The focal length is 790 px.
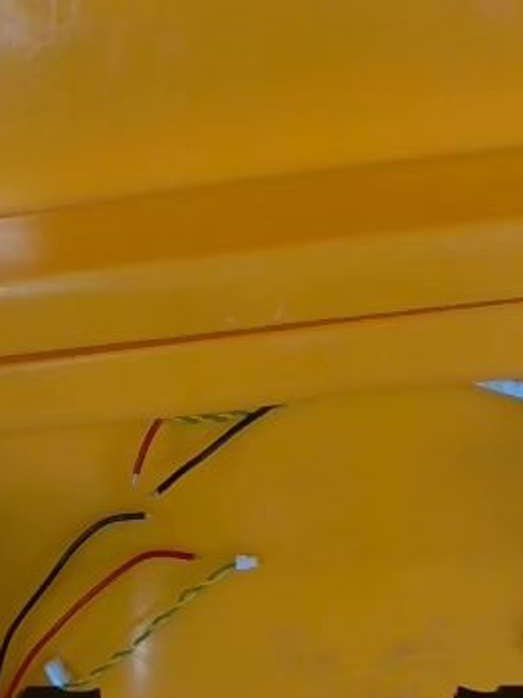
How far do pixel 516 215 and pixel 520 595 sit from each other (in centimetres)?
14.1

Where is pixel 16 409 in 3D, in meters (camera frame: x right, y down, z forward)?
(-0.048, 0.012, 0.156)

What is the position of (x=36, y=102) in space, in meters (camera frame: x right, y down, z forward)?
(-0.057, -0.063, 0.198)

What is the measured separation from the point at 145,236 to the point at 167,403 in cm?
3.8

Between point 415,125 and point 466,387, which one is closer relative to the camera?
point 415,125

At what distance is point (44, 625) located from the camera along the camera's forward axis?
251mm

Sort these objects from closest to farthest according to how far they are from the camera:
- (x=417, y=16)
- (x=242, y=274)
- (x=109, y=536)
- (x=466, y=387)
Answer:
(x=242, y=274)
(x=417, y=16)
(x=466, y=387)
(x=109, y=536)

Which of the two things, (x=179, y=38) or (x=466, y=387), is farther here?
(x=466, y=387)

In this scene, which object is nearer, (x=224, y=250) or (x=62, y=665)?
(x=224, y=250)

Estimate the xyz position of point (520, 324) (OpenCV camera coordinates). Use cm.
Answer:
(4.8, -0.5, 14.4)

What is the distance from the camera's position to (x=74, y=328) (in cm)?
15.1

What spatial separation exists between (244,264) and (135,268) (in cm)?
2.1

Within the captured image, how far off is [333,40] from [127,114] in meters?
0.055

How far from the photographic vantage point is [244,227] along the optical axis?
0.164m

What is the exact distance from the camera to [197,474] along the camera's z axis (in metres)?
0.230

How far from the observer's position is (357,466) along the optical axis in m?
0.226

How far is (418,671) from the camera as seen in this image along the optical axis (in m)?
0.248

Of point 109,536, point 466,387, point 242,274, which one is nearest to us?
point 242,274

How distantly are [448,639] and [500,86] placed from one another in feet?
0.539

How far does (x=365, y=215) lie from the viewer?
0.520ft

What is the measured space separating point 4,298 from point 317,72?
9.5cm

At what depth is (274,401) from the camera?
152 mm

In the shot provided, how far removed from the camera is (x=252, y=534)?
0.235 m
